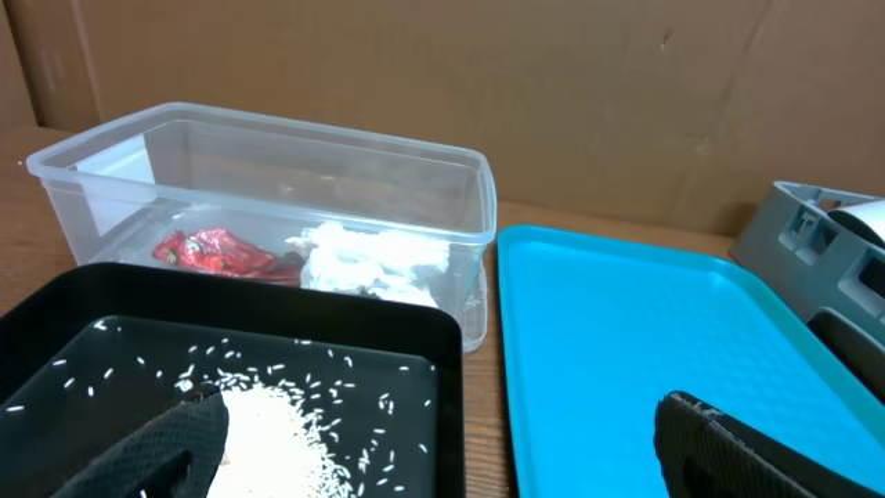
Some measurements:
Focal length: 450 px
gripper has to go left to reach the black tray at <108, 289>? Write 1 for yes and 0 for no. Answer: 1
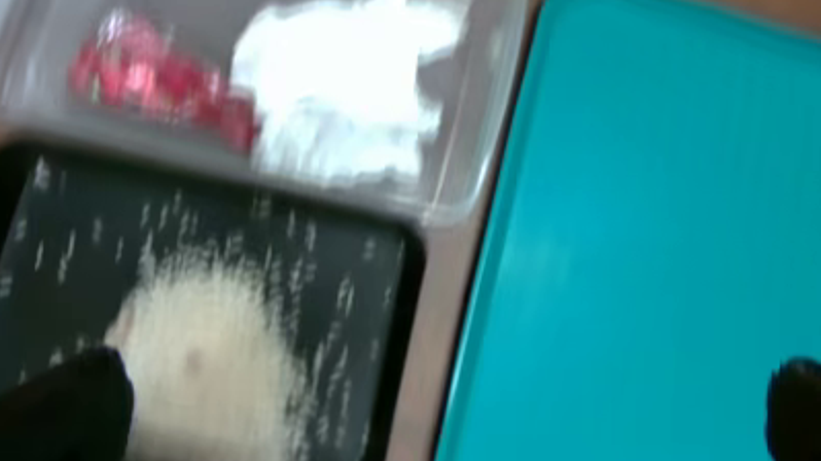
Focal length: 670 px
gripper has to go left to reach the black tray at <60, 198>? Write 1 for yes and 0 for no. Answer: 1
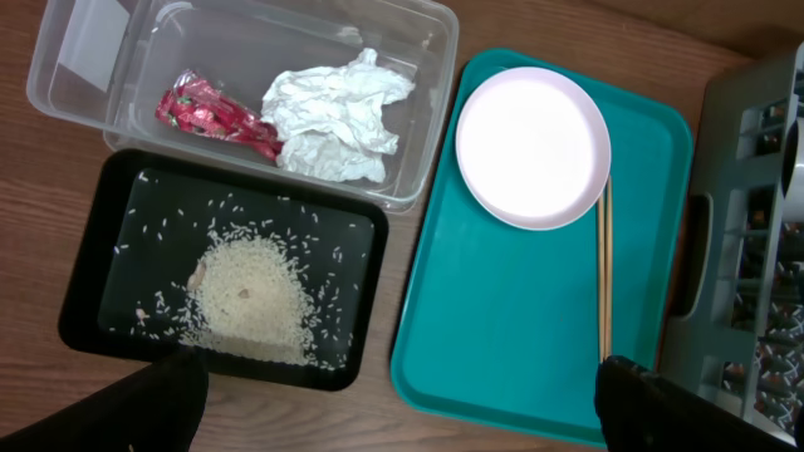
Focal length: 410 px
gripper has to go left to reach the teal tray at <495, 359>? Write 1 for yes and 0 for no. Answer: 0
